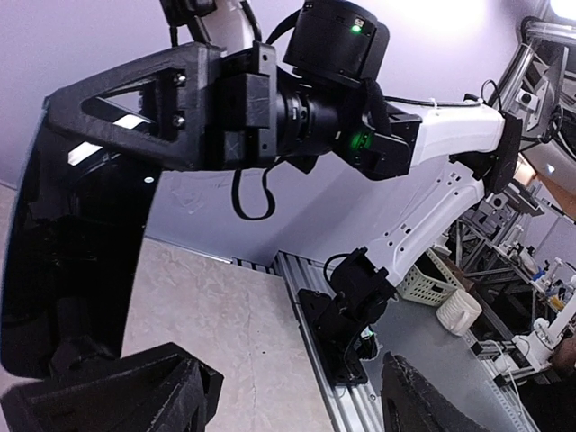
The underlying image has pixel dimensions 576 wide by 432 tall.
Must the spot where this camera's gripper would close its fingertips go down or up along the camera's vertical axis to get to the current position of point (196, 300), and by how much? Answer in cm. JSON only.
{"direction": "down", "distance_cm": 6.6}

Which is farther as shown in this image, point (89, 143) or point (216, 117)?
point (216, 117)

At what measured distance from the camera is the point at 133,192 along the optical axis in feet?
0.477

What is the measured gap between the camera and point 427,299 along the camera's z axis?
746mm

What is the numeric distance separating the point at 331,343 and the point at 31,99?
637mm

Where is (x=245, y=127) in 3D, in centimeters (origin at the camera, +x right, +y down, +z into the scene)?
(-2.0, -4.1, 14.2)

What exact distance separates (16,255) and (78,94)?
7.7 centimetres

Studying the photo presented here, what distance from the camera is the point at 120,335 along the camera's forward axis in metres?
0.144

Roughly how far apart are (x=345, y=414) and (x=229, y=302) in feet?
0.750

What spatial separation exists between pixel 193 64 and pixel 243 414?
333 mm

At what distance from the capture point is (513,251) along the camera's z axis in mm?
2641

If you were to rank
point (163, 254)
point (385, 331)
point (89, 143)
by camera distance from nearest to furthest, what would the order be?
point (89, 143)
point (163, 254)
point (385, 331)

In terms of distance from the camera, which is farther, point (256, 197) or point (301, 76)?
point (256, 197)

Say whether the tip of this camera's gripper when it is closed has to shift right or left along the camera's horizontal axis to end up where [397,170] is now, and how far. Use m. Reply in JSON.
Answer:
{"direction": "right", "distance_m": 0.085}

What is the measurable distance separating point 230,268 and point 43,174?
429 millimetres

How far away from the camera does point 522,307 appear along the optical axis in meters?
2.624

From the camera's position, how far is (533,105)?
1.771 ft

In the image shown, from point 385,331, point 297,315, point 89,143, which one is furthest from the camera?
point 385,331

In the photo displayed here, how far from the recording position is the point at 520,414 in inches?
19.42

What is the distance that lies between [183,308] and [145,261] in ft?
0.320

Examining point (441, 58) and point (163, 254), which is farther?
point (441, 58)

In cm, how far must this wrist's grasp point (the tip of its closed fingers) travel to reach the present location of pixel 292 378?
33.0

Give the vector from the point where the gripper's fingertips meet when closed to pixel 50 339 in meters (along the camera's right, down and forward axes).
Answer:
(-0.116, 0.009, 0.021)

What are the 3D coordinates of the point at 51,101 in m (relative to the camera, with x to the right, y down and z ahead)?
(-0.103, -0.050, 0.105)

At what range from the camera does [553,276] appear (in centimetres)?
218.0

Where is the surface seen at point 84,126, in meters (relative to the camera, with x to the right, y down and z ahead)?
(-0.090, -0.040, 0.116)

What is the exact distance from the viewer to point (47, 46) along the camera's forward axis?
352 mm
